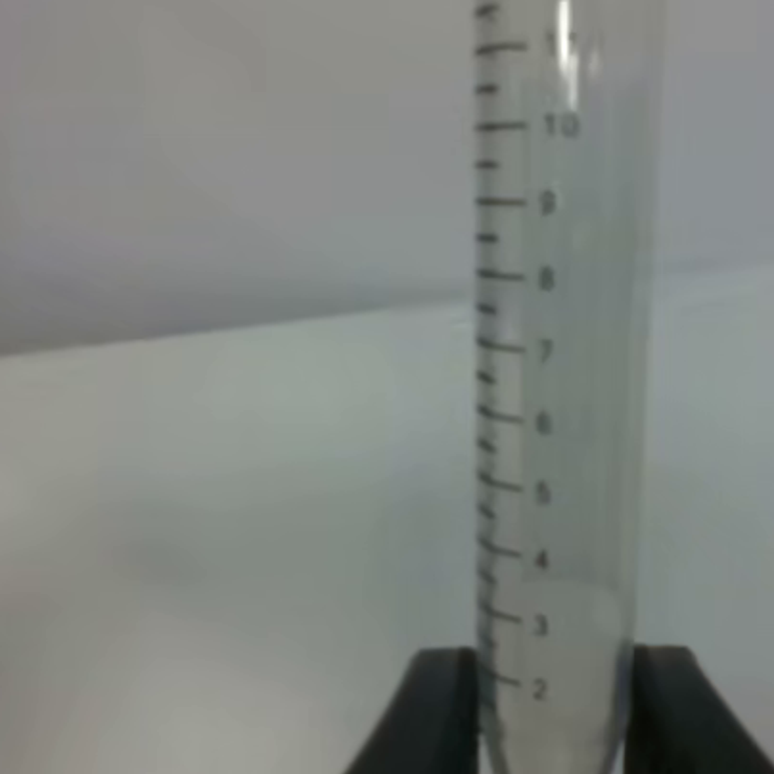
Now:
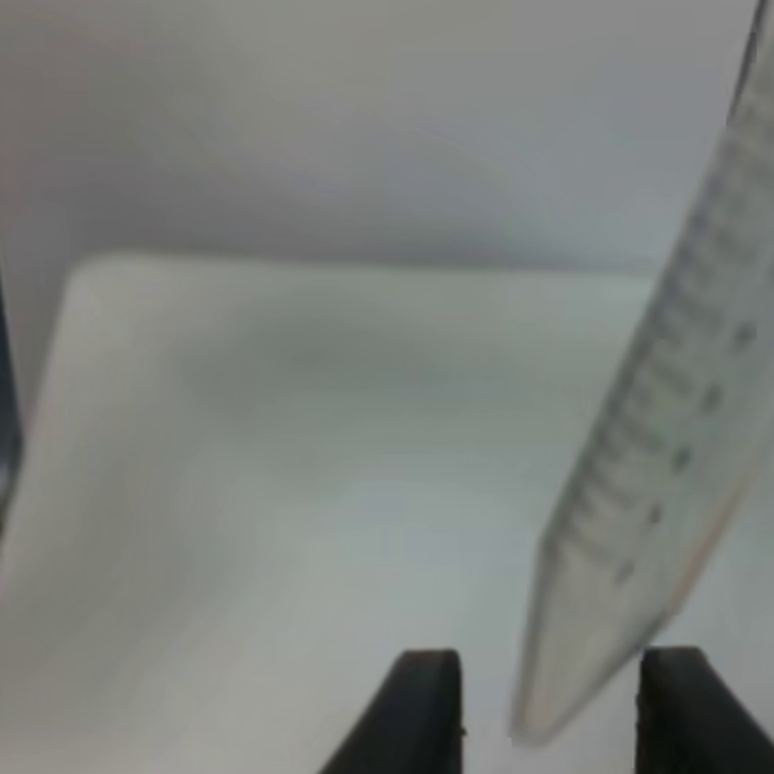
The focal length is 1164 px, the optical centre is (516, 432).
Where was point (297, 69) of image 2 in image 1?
[96, 157]
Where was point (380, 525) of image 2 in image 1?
[254, 609]
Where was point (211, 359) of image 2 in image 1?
[53, 467]
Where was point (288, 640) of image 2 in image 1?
[173, 748]
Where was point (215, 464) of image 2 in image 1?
[71, 577]
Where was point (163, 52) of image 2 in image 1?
out of view
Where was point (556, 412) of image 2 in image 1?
[418, 459]
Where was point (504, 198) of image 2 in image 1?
[333, 252]
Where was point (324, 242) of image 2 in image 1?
[156, 325]
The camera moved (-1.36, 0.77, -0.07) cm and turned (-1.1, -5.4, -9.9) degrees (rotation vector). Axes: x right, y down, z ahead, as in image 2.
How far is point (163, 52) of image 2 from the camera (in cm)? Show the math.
Same point in image 1: out of view, so can't triangulate
Depth ≈ 54.8 cm
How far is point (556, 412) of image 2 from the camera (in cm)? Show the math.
Same point in image 1: (418, 459)
Lens distortion: small
Corrected for the turn = (418, 459) rotated by (1.1, 5.4, 9.9) degrees = (526, 429)
Shift in x = 526 − 556 = -30 px
Pixels from centre = 526 − 516 = 10 px
Depth = (focal length × move right − pixels from centre × move ahead) / shift = (1164 × (-1.36) − 10 × (-0.07)) / (-30) = (-1583.04 − (-0.7)) / (-30) = -1582.34 / (-30) = 52.7 cm
